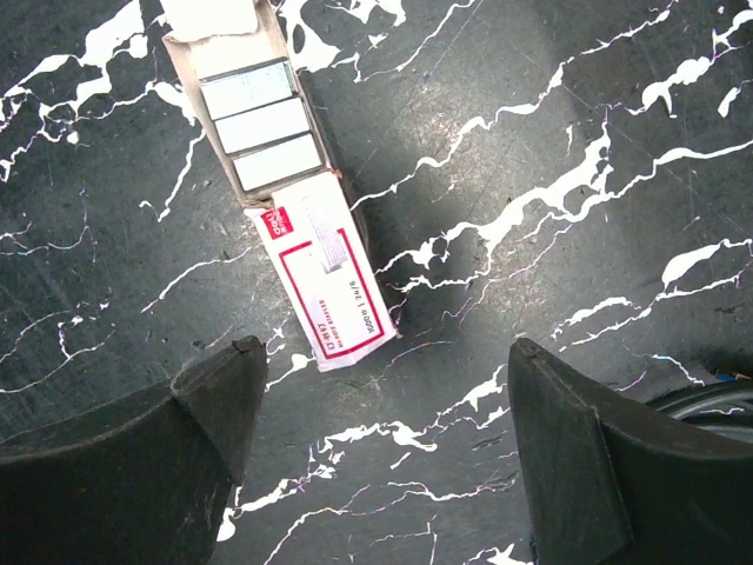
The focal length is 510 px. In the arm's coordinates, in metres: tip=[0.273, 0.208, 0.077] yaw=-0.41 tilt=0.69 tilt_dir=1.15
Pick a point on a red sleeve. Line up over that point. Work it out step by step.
Red sleeve: at (334, 283)
Spot straight below the gripper: (386, 314)
Gap right in the image ≈ -0.019 m
Gap up in the image ≈ 0.013 m
Image right, in the arm's axes = (cos(yaw), sin(yaw)) = (cos(-0.41), sin(-0.41)) = (0.917, -0.399)
Image up, in the arm's axes = (-sin(yaw), cos(yaw)) = (0.399, 0.917)
Move = gap right * image right + gap up * image up = -0.019 * (0.917, -0.399) + 0.013 * (0.399, 0.917) = (-0.012, 0.020) m
New position = tip + move = (0.273, 0.208) + (-0.012, 0.020) = (0.261, 0.228) m
Distance to move = sqrt((-0.012)^2 + 0.020^2) = 0.023 m
Lined up before the move (within 0.02 m)? 0.023 >= 0.02, so no
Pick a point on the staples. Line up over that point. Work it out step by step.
Staples: at (260, 124)
Spot straight below the gripper: (386, 314)
Gap right in the image ≈ -0.046 m
Gap up in the image ≈ 0.071 m
Image right, in the arm's axes = (cos(yaw), sin(yaw)) = (cos(-0.41), sin(-0.41)) = (0.917, -0.399)
Image up, in the arm's axes = (-sin(yaw), cos(yaw)) = (0.399, 0.917)
Move = gap right * image right + gap up * image up = -0.046 * (0.917, -0.399) + 0.071 * (0.399, 0.917) = (-0.014, 0.083) m
New position = tip + move = (0.273, 0.208) + (-0.014, 0.083) = (0.259, 0.291) m
Distance to move = sqrt((-0.014)^2 + 0.083^2) = 0.084 m
Lined up before the move (within 0.02 m)? 0.084 >= 0.02, so no
